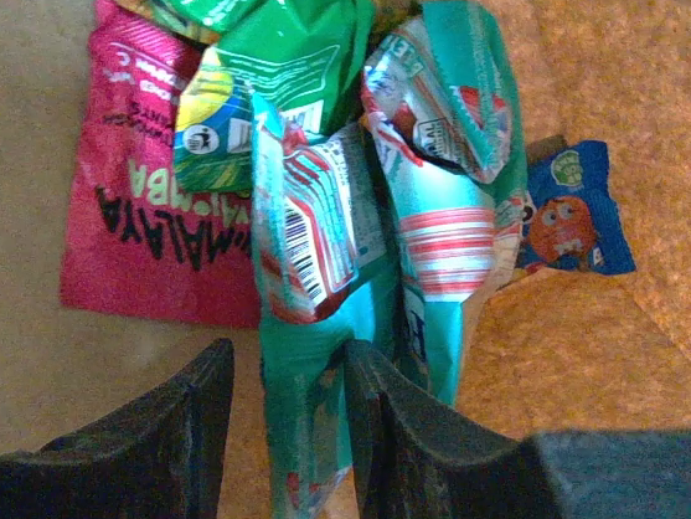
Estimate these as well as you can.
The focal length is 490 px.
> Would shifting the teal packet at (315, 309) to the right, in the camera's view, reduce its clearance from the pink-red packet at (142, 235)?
no
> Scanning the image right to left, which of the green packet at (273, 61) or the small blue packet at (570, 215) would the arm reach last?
the green packet
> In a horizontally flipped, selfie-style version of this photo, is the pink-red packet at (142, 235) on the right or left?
right
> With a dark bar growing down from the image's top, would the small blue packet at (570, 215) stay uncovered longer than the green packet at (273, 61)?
yes
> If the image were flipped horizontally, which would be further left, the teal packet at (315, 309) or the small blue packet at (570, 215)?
the small blue packet
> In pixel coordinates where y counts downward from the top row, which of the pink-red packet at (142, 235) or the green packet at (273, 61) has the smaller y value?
the green packet
